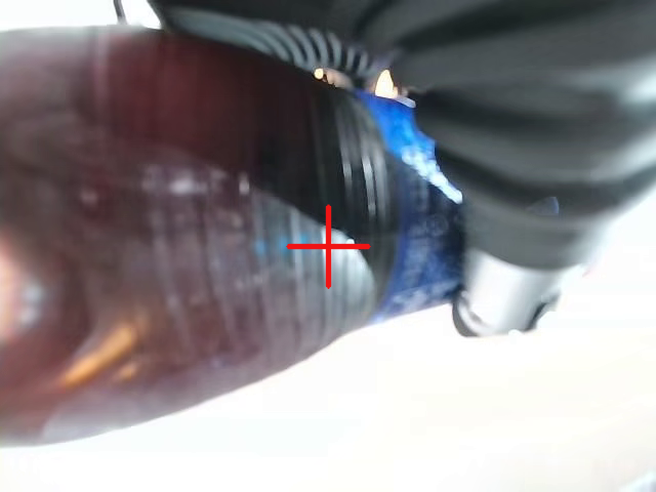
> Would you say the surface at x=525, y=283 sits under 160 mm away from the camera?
Yes.
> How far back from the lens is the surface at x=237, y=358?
Depth: 61 mm.
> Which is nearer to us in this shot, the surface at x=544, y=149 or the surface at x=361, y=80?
the surface at x=544, y=149
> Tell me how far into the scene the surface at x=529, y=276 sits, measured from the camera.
I'd estimate 70 mm.
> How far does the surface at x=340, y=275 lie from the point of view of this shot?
It's roughly 65 mm from the lens.
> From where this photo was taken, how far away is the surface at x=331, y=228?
That's 62 mm.
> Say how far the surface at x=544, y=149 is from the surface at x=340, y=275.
Straight line: 40 mm.
